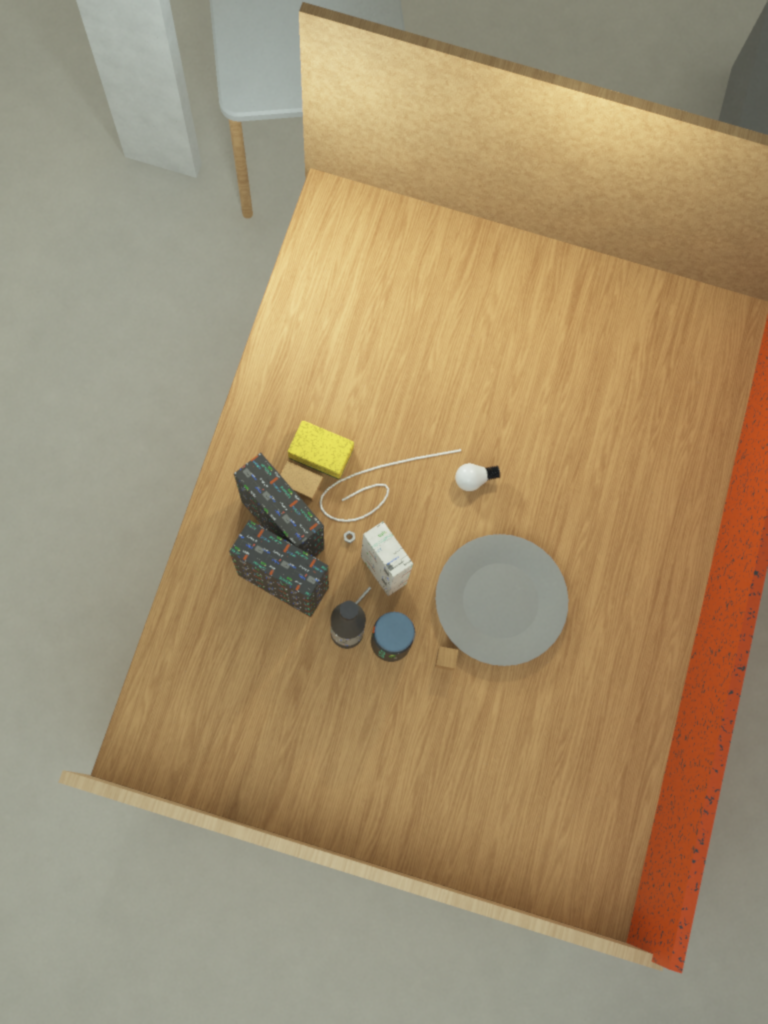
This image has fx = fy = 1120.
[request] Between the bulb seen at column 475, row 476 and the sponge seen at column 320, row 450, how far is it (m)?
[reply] Measured in 3D, the distance from the sponge seen at column 320, row 450 to the bulb seen at column 475, row 476 is 0.29 m.
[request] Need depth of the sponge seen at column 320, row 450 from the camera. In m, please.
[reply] From the viewpoint of this photo, the sponge seen at column 320, row 450 is 2.08 m away.
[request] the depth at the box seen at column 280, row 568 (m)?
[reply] By my estimate, the box seen at column 280, row 568 is 1.85 m from the camera.
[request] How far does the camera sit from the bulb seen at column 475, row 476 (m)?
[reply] The bulb seen at column 475, row 476 appears at a camera distance of 2.07 m.
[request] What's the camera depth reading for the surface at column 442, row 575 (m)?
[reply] In this image, the depth of the surface at column 442, row 575 is roughly 2.04 m.
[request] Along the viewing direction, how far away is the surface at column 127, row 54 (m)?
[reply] The depth of the surface at column 127, row 54 is 2.54 m.
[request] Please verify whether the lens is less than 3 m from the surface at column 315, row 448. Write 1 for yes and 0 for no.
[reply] 1
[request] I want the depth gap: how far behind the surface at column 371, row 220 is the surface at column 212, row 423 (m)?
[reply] Along the optical axis, the surface at column 212, row 423 is offset behind the surface at column 371, row 220 by 0.55 m.
